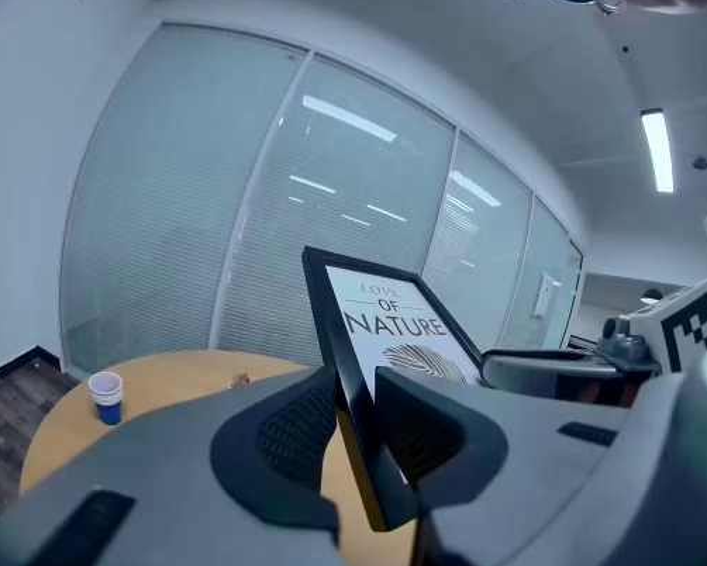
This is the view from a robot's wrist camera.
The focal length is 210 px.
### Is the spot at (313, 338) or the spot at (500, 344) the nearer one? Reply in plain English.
Between the spot at (313, 338) and the spot at (500, 344), the one closer to the camera is the spot at (313, 338).

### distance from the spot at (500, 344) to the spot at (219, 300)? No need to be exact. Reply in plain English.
Between the spot at (500, 344) and the spot at (219, 300), the distance is 2.28 m.

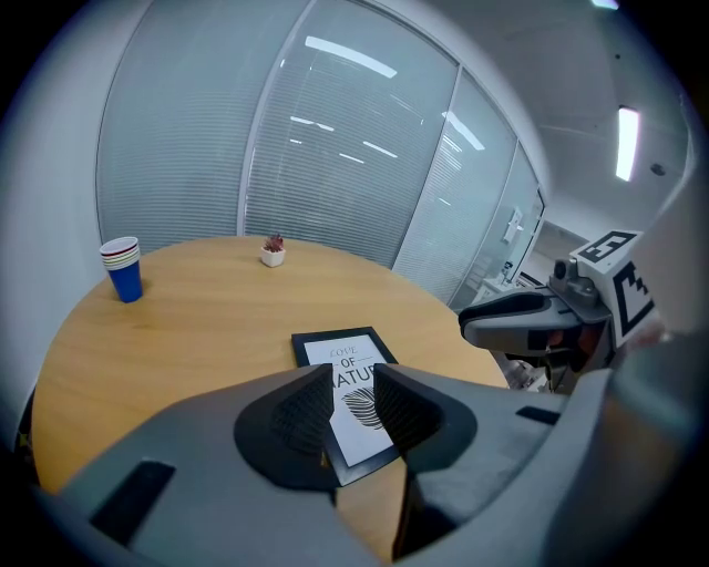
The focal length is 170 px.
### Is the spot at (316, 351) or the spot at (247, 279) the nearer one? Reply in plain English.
Between the spot at (316, 351) and the spot at (247, 279), the one closer to the camera is the spot at (316, 351).

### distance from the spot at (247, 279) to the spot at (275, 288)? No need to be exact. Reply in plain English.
Between the spot at (247, 279) and the spot at (275, 288), the distance is 0.07 m.

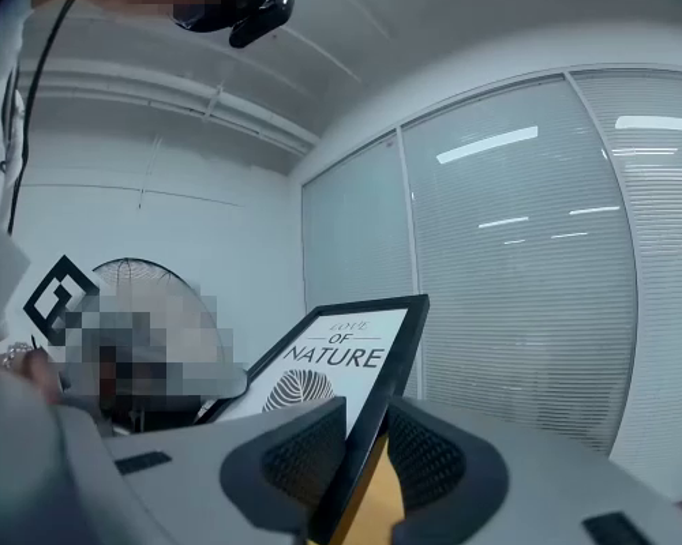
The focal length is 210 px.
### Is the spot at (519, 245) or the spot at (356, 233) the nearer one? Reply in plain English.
Between the spot at (519, 245) and the spot at (356, 233), the one closer to the camera is the spot at (519, 245).

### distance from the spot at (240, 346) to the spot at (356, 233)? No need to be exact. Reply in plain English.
Between the spot at (240, 346) and the spot at (356, 233), the distance is 1.31 m.

